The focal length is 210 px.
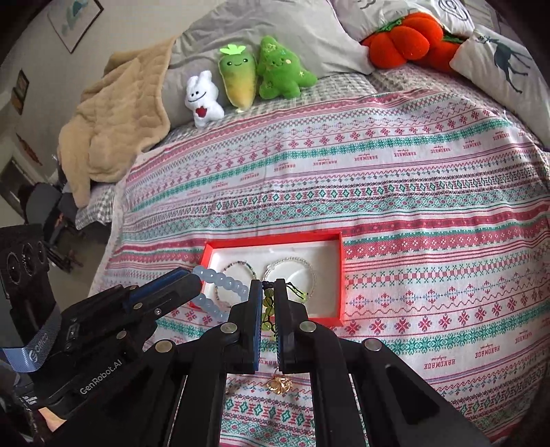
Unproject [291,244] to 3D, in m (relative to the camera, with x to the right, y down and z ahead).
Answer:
(0.026, 0.015, 0.245)

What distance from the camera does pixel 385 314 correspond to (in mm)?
192

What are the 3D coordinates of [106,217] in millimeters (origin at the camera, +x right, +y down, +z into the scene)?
(-727, -67, 738)

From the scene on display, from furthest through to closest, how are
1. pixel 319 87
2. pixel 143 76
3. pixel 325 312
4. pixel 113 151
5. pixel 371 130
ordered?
pixel 113 151 > pixel 143 76 > pixel 319 87 > pixel 371 130 > pixel 325 312

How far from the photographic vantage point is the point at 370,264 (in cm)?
23.5

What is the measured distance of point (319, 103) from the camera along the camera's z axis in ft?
1.263

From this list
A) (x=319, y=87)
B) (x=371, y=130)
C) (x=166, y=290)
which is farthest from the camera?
(x=319, y=87)

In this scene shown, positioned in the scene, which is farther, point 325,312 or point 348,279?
point 348,279

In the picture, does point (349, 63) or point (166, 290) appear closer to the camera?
point (166, 290)

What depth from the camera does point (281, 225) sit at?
30.2 cm

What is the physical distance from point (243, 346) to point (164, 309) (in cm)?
8.6

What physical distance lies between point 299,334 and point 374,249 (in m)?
0.207

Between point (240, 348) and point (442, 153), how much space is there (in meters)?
0.386

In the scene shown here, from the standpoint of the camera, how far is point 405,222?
231 mm

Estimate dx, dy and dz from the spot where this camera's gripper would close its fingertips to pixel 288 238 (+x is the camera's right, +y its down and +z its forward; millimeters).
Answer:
(21, -29, 113)

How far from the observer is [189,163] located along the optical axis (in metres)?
0.476

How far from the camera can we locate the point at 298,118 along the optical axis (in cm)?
38.0

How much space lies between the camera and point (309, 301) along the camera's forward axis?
20.9cm

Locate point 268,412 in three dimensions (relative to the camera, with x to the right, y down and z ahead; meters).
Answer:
(0.000, 0.210, 0.179)

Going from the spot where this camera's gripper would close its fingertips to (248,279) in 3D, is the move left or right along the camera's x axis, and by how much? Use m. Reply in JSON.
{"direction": "left", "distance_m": 0.026}

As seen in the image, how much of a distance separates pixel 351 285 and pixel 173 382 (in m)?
0.223

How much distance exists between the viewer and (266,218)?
12.49 inches

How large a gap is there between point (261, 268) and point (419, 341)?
20.5 cm

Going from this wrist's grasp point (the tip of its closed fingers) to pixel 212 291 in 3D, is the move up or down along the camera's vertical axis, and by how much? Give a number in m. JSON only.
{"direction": "down", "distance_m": 0.041}

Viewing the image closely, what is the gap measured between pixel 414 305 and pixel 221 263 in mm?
246

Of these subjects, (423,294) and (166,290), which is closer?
(166,290)

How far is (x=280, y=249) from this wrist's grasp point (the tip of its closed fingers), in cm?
12.3
